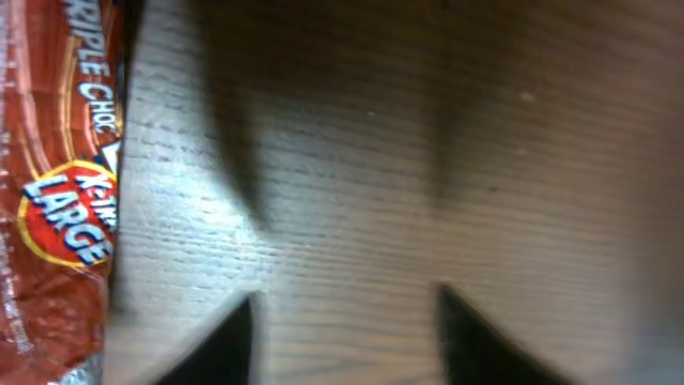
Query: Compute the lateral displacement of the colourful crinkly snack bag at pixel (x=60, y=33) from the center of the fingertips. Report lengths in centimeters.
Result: Estimate: 5.6 centimeters to the left.
